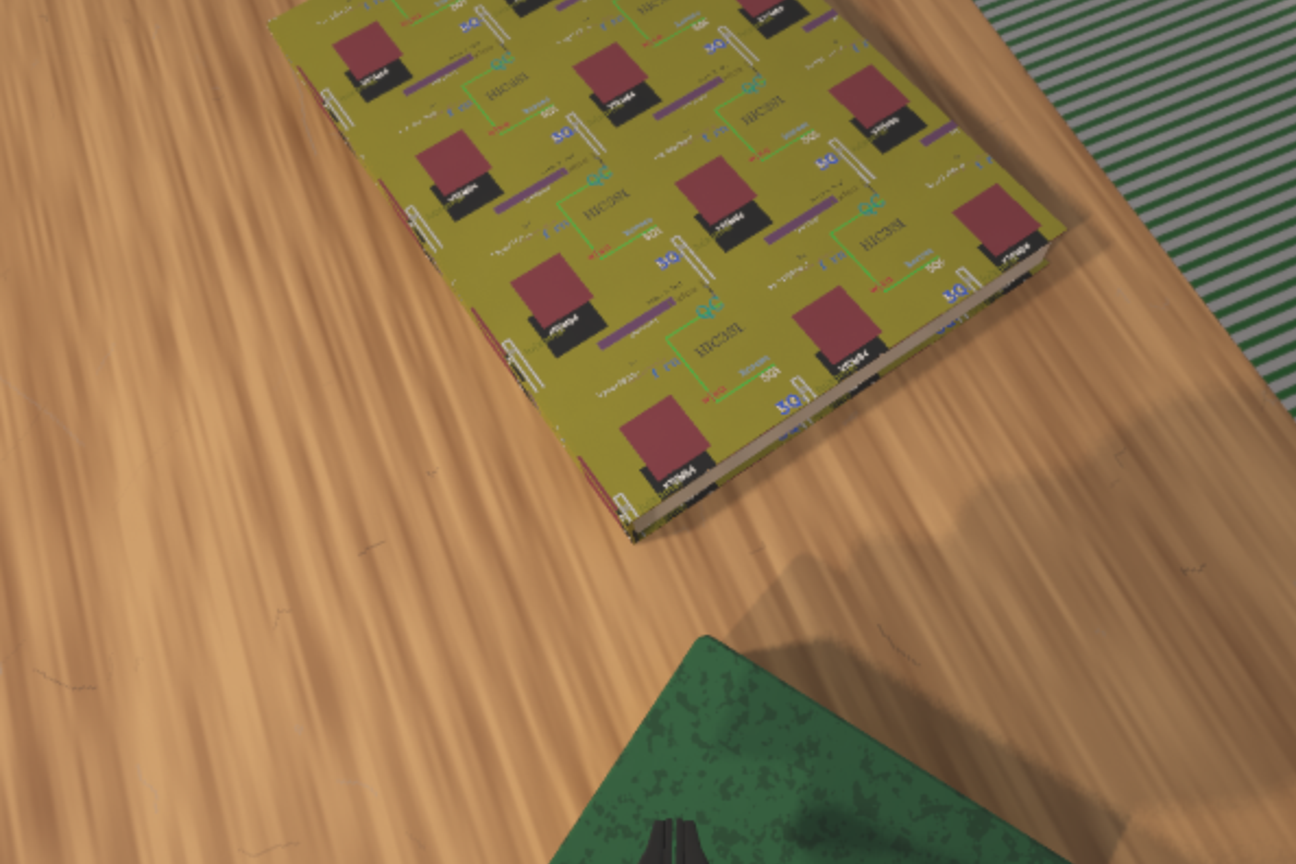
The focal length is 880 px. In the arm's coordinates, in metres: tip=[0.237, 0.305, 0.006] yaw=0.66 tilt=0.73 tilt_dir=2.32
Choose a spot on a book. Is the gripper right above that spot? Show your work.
Book: pixel (670, 210)
Going straight down, the gripper lands at: (683, 834)
Error right in the picture ≈ -0.008 m
Error up in the picture ≈ 0.173 m
Picture right, in the arm's axes = (cos(yaw), sin(yaw)) = (cos(0.66), sin(0.66)) = (0.790, 0.613)
Picture up, in the arm's axes = (-sin(yaw), cos(yaw)) = (-0.613, 0.790)
Move = error right × picture right + error up × picture up = -0.008 × (0.790, 0.613) + 0.173 × (-0.613, 0.790) = (-0.112, 0.132) m
New position = tip + move = (0.237, 0.305) + (-0.112, 0.132) = (0.125, 0.437) m
Distance to move = √((-0.112)² + 0.132²) = 0.173 m
Lined up (within 0.02 m)? 0.173 ≥ 0.02, so no
